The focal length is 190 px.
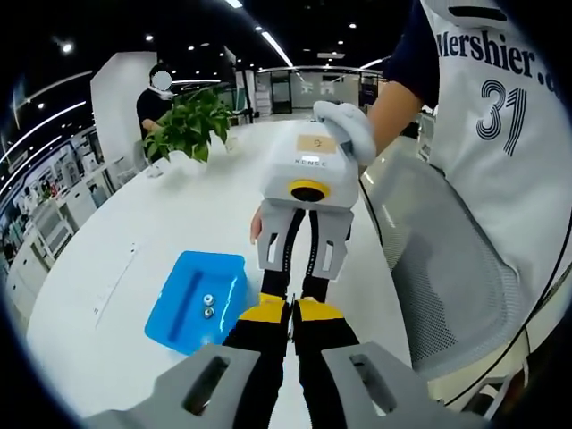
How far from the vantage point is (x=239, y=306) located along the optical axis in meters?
0.251

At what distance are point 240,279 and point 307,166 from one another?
0.219 m

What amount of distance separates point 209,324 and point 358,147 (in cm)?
29.3

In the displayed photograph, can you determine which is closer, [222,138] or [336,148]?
[336,148]

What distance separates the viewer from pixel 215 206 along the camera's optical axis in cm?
49.8

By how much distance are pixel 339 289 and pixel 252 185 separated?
1.376 ft

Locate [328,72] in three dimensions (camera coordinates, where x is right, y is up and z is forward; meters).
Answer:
(1.298, 4.814, 4.917)

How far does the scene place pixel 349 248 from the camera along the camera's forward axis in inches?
13.70

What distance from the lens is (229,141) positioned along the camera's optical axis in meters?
0.801

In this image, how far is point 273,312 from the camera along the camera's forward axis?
0.096 m

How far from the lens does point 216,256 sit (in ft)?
0.928

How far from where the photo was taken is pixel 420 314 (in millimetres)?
216

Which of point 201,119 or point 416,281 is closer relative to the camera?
point 416,281

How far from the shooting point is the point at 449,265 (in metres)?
0.211

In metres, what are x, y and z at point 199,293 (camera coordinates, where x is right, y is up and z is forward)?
(-0.154, -0.132, 0.277)

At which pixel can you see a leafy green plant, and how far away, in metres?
(193,121), 0.530 metres

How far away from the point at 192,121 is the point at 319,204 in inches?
23.98

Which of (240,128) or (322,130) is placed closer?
(322,130)
